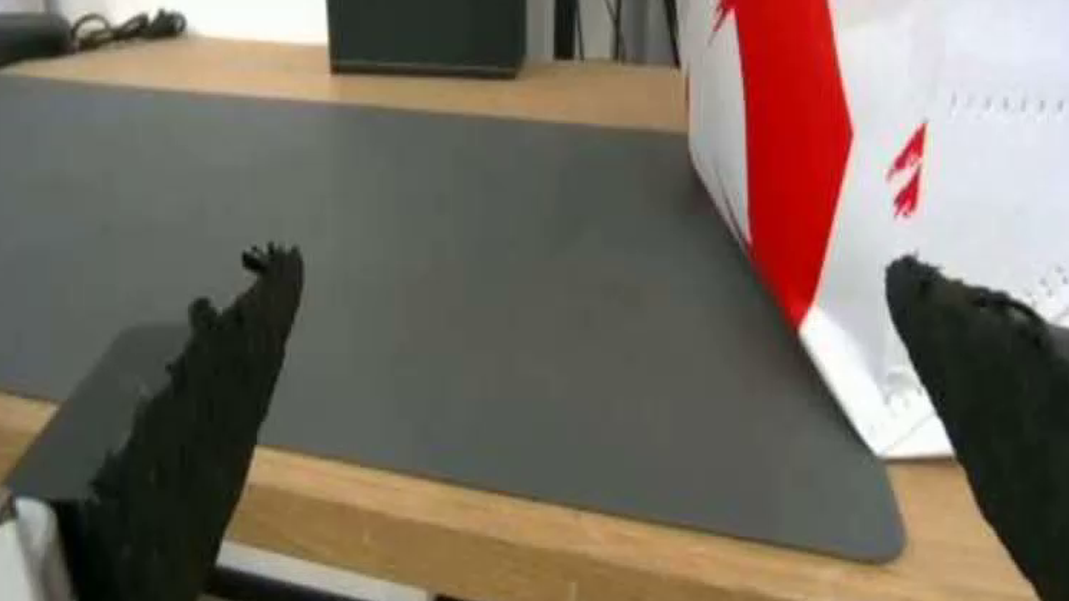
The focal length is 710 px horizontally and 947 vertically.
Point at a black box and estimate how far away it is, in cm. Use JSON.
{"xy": [411, 9], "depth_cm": 72.1}
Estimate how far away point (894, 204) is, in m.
0.224
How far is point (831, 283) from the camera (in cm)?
24.9
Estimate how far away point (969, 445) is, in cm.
10.3
